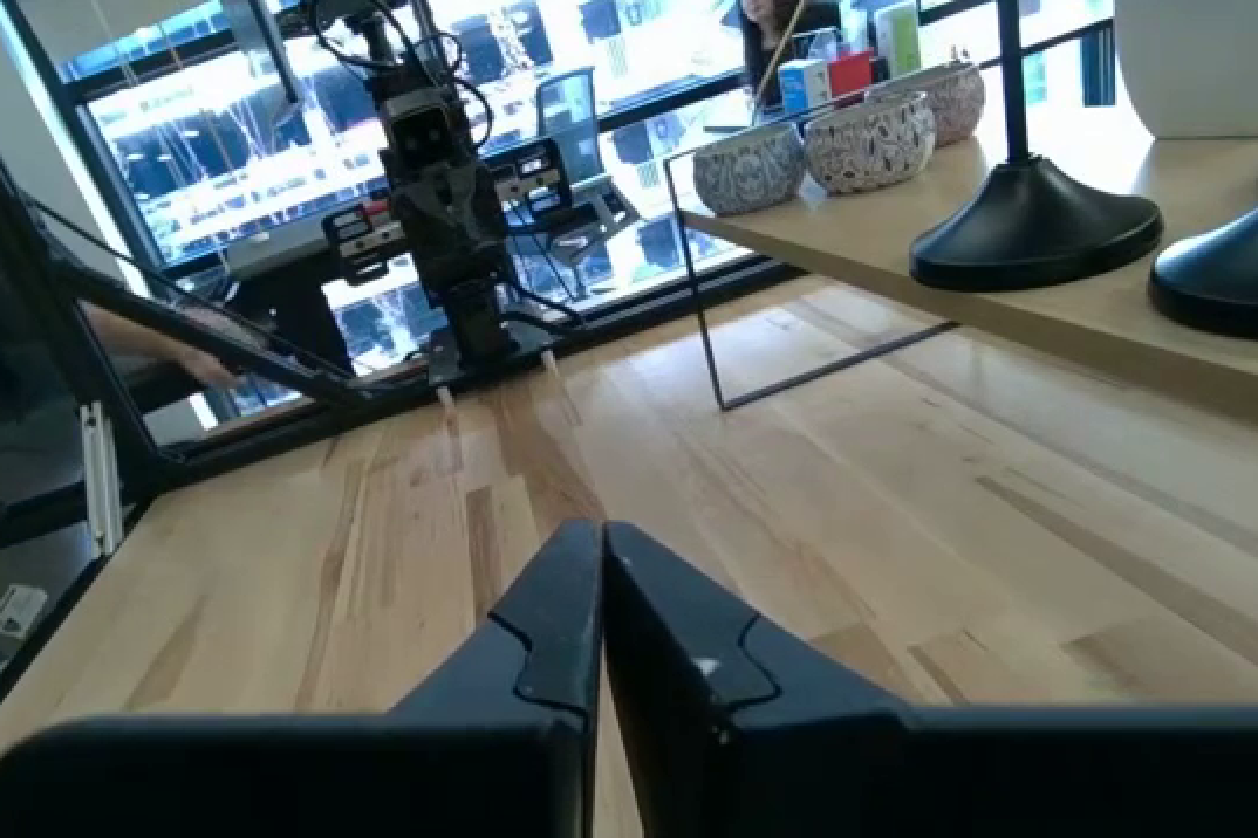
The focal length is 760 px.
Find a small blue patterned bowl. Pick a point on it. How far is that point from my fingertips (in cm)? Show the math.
Where the fingertips would meet: pixel (613, 549), depth ≈ 10.9 cm
Small blue patterned bowl: pixel (748, 167), depth ≈ 42.5 cm
Ahead = object depth − fingertip depth = 42.5 − 10.9 = 31.6 cm
Right of the fingertips ≈ 10.7 cm
Down from the fingertips ≈ -16.1 cm
Distance = √(ahead² + right² + down²) = √(31.6² + 10.7² + (-16.1)²) = 37.0 cm
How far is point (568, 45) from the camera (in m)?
3.541
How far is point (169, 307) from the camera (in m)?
0.733
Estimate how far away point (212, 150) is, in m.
3.541
